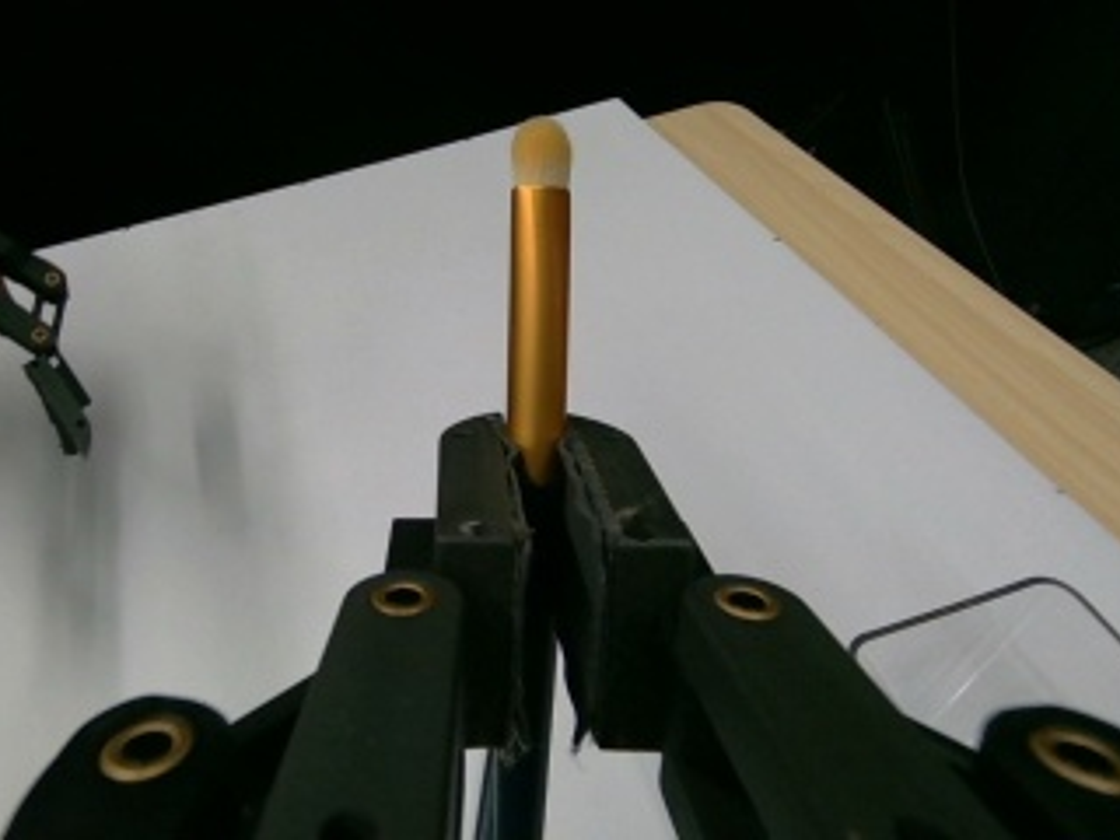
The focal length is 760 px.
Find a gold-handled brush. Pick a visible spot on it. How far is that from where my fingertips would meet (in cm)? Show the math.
Where the fingertips would meet: at (514, 464), depth ≈ 11.2 cm
Gold-handled brush: at (540, 148), depth ≈ 9.2 cm
Forward = object depth - fingertip depth = 9.2 - 11.2 = -2.0 cm
Right of the fingertips ≈ 0.2 cm
Down from the fingertips ≈ -3.9 cm
Straight-line distance = √(forward² + right² + down²) = √((-2.0)² + 0.2² + (-3.9)²) = 4.4 cm
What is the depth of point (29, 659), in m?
0.316
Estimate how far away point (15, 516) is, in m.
0.369
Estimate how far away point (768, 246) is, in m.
0.444
